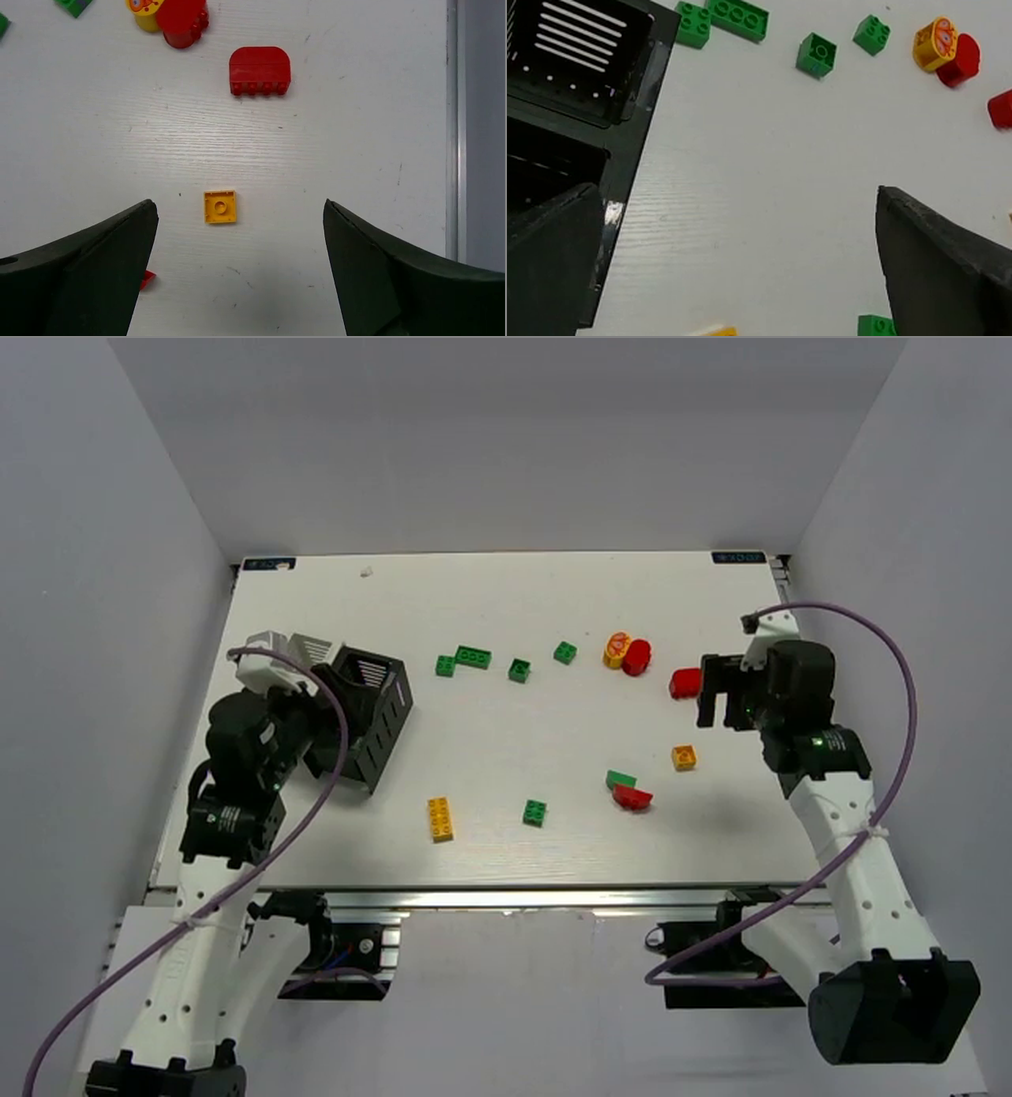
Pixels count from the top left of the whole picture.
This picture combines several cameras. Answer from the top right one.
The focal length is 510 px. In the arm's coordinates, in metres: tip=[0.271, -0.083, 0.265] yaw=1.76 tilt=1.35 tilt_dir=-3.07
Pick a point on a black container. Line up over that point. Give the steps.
Black container: at (644, 90)
Going straight down, the gripper lands at: (576, 299)
Offset right in the image ≈ -0.001 m
Offset up in the image ≈ 0.099 m
Image right, in the arm's axes = (cos(yaw), sin(yaw)) = (cos(1.76), sin(1.76)) = (-0.188, 0.982)
Image up, in the arm's axes = (-sin(yaw), cos(yaw)) = (-0.982, -0.188)
Move = offset right · image right + offset up · image up = -0.001 · (-0.188, 0.982) + 0.099 · (-0.982, -0.188) = (-0.097, -0.020) m
Goal = tip + move = (0.271, -0.083) + (-0.097, -0.020) = (0.174, -0.103) m
Length of the move = √((-0.097)² + (-0.020)²) = 0.099 m
Lined up before the move (within 0.02 m)? 0.099 ≥ 0.02, so no
